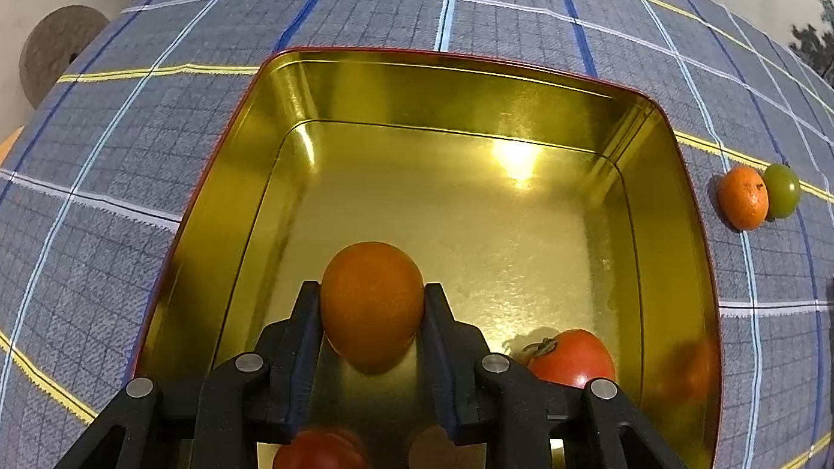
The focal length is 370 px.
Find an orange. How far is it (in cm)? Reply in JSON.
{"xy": [371, 305], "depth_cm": 10.0}
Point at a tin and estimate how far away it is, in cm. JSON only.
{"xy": [463, 78], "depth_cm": 14.5}
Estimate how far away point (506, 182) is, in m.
0.16
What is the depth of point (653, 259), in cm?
12.1
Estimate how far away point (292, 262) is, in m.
0.15
